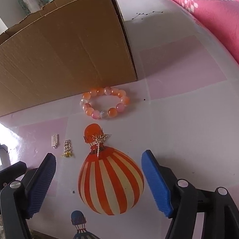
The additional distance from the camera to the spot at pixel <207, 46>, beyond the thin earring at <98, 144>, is 0.023 m.
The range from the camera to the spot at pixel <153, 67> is 0.179 m.
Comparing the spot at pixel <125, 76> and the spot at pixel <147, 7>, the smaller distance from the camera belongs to the spot at pixel <125, 76>.
